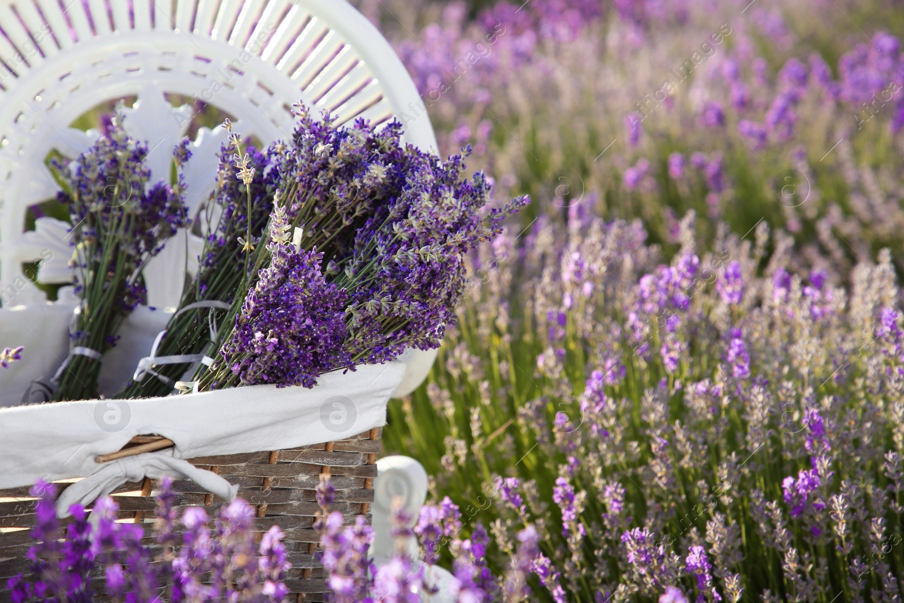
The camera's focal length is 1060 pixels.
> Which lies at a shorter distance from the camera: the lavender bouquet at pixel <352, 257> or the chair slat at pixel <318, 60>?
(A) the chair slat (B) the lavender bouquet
(B)
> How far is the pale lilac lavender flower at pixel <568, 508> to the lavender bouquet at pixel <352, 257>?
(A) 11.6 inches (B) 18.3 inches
(A)
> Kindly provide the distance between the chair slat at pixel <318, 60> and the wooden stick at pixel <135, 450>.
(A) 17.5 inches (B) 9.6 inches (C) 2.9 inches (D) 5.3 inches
(A)
